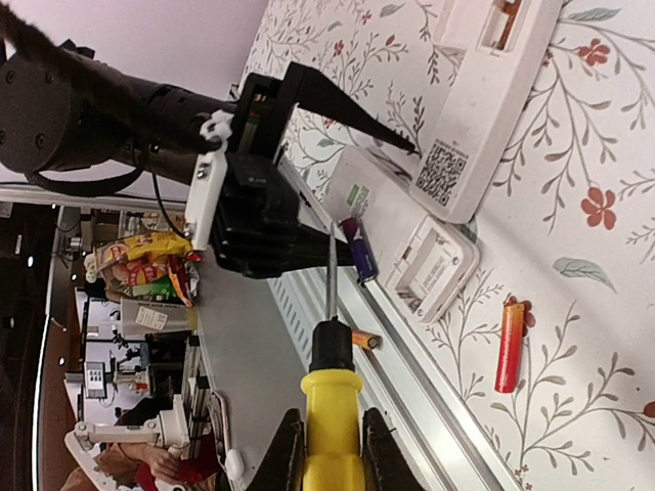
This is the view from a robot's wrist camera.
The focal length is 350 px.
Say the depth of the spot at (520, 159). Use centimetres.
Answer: 15 centimetres
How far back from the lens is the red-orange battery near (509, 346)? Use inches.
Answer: 6 inches
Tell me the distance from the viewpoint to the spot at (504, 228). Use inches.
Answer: 6 inches
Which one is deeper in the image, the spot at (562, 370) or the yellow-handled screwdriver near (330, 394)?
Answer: The spot at (562, 370)
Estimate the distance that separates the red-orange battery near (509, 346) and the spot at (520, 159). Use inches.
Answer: 4 inches
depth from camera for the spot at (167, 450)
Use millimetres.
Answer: 731 millimetres
